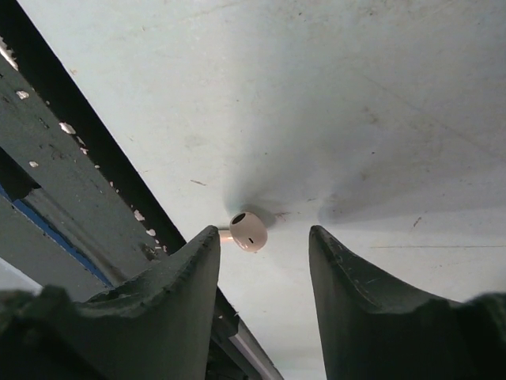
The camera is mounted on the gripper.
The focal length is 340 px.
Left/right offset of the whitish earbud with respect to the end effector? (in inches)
0.3 inches to the left
